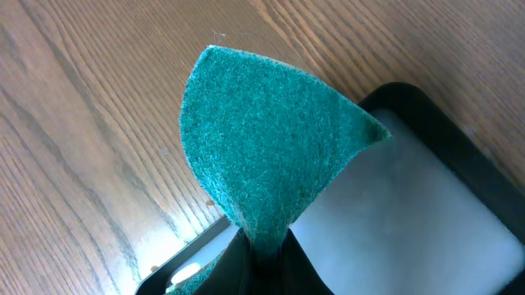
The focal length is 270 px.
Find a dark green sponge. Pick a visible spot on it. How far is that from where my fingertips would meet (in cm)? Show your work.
Where the fingertips would meet: at (261, 242), depth ≈ 9.5 cm
Dark green sponge: at (276, 132), depth ≈ 8.4 cm
Forward = object depth − fingertip depth = 8.4 − 9.5 = -1.1 cm
Right of the fingertips ≈ 0.5 cm
Down from the fingertips ≈ -3.9 cm
Total distance = √(forward² + right² + down²) = √((-1.1)² + 0.5² + (-3.9)²) = 4.1 cm
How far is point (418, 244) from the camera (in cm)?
21.3
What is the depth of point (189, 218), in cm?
23.2
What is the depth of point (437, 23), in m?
0.24
